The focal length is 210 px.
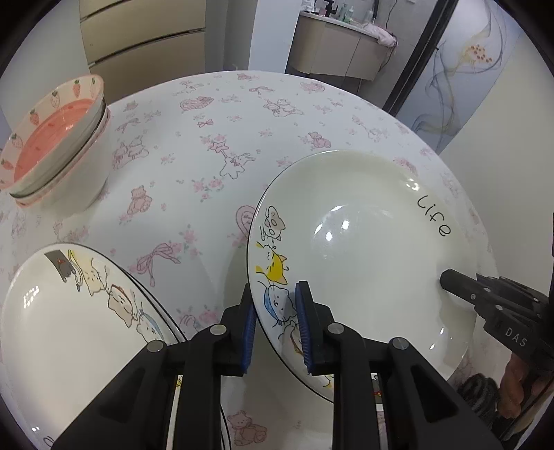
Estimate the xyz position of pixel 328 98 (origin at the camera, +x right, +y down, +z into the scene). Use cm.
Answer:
(8.4, -21.8, 28.6)

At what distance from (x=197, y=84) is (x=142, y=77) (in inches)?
28.35

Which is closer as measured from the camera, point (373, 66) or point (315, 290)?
point (315, 290)

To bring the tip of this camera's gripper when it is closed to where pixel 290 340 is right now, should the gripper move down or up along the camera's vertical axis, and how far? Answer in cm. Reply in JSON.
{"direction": "down", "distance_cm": 2.0}

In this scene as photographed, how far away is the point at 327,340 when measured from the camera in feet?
0.231

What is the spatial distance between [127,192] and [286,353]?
18.3 cm

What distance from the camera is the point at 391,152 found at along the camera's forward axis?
24.5cm

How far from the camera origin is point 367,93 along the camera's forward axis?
1517 millimetres

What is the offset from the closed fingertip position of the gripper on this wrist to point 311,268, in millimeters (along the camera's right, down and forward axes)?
(25, -10, 15)

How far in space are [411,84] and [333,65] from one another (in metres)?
0.720

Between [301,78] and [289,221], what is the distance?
0.323 meters

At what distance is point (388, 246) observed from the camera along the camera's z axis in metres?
0.165

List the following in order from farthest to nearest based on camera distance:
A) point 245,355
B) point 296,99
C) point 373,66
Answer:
point 373,66 > point 296,99 > point 245,355

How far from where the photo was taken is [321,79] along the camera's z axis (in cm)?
155.3

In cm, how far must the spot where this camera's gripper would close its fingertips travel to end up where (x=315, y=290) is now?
2.8

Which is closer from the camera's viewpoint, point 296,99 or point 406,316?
point 406,316

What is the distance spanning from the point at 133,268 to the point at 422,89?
196.9cm

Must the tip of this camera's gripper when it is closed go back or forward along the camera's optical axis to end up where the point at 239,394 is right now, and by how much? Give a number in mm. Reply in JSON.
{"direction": "back", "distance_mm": 23}

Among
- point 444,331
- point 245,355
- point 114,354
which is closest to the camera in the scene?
point 245,355

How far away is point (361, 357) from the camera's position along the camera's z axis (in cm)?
5.7

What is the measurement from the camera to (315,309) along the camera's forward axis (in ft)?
0.301

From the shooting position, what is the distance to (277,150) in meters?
0.206

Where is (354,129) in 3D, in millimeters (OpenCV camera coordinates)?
(106, -142, 252)

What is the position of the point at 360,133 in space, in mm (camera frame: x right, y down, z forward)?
(115, -136, 251)

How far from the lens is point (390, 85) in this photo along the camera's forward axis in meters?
1.280

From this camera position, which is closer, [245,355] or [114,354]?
[245,355]

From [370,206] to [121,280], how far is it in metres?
0.195
